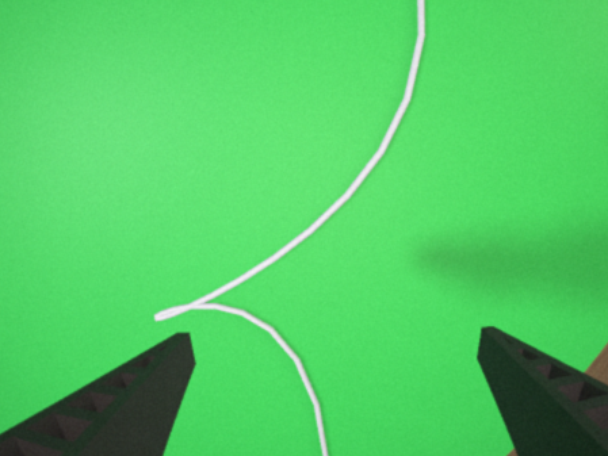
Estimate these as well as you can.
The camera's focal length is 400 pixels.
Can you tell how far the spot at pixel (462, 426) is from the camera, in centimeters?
24.6 centimeters.

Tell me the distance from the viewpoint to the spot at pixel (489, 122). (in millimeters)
192 millimeters.

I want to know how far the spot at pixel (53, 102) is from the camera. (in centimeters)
20.1 centimeters.

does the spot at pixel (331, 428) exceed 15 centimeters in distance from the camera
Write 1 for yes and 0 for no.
1

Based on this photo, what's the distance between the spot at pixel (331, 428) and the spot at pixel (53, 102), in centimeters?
27.5 centimeters.

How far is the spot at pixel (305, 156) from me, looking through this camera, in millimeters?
202 millimeters.

